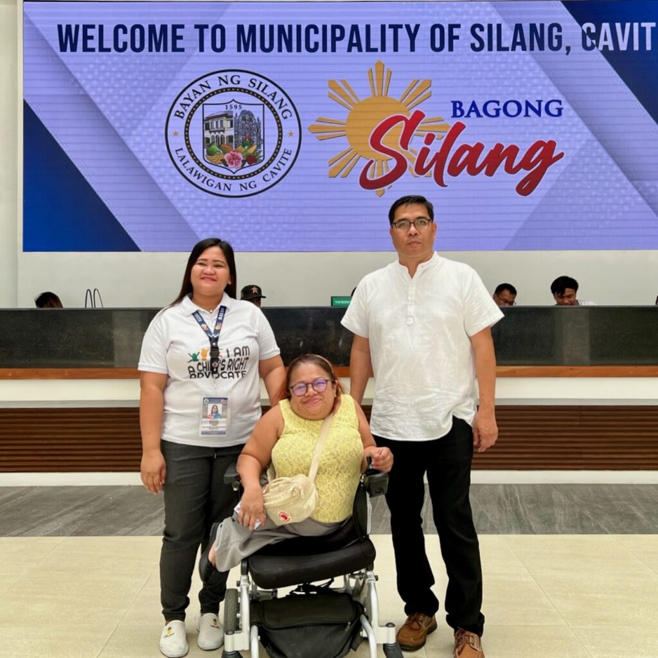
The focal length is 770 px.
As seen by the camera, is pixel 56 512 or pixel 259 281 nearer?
pixel 56 512

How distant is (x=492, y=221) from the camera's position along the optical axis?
22.5ft

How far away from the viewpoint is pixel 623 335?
461cm

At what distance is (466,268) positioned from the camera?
7.95 ft

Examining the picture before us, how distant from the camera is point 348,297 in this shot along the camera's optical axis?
619cm

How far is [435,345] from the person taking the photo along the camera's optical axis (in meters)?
2.35

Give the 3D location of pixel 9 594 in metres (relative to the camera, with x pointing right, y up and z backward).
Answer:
(-1.21, -1.00, -2.92)

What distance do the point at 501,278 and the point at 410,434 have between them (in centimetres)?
486

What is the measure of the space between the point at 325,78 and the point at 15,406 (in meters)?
3.90

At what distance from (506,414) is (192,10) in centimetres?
454

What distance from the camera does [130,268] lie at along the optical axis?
7.00m

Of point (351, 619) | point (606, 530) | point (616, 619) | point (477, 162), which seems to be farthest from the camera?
point (477, 162)

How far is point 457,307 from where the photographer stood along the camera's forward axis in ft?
7.75

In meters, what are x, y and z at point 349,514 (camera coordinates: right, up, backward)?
(0.06, -0.54, -2.24)

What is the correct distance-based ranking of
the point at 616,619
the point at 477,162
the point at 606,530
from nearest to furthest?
the point at 616,619
the point at 606,530
the point at 477,162

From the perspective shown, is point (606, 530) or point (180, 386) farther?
point (606, 530)

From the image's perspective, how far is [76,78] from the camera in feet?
22.4

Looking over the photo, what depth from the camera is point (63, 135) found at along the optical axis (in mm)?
6883

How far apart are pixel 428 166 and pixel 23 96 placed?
12.0 ft

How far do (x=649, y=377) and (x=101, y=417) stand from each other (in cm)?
336

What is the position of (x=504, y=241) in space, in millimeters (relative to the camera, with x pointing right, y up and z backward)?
(1559, 781, -6871)

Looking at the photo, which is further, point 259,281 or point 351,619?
point 259,281

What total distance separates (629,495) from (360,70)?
14.0ft
